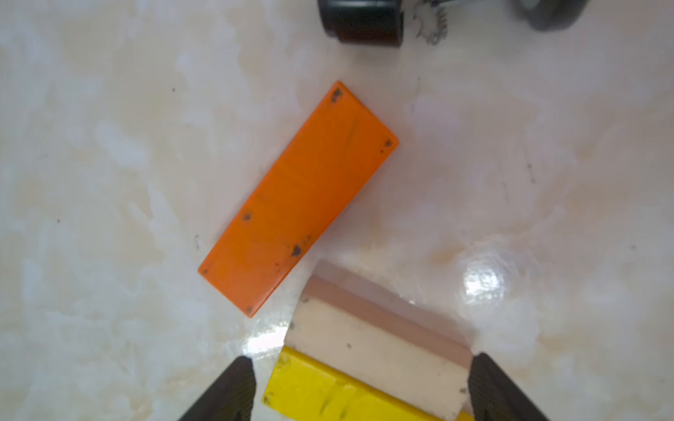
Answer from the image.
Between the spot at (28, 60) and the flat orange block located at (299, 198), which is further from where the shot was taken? spot at (28, 60)
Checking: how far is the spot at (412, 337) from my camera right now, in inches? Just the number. 5
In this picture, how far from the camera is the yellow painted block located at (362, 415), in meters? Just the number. 0.12
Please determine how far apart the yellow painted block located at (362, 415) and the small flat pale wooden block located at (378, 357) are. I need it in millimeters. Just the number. 25
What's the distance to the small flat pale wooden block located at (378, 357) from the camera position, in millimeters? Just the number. 118
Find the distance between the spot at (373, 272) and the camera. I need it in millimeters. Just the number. 125
